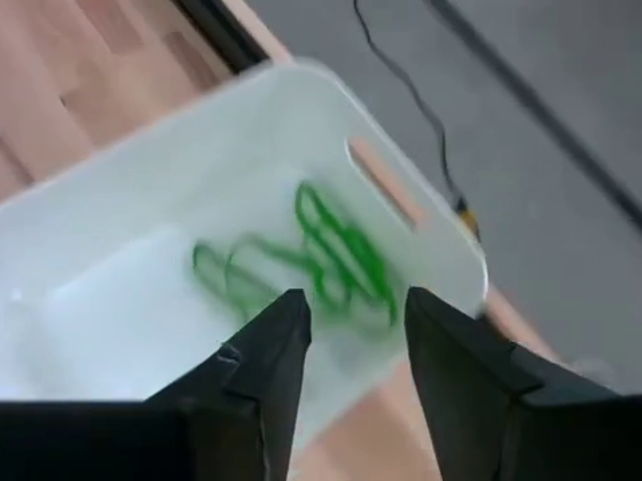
Am I right that the point at [253, 100] is closer to the camera than the point at [22, 64], or not? Yes or no?
=> yes
Can you estimate how far the point at [230, 147] is from the point at [22, 64]? Measure in m. Tell me briefly.
=> 0.154 meters or so.
Looking at this photo, what's the depth of the point at [412, 426]? Measure in m. Answer in a sentence.
=> I'd say 0.234 meters.
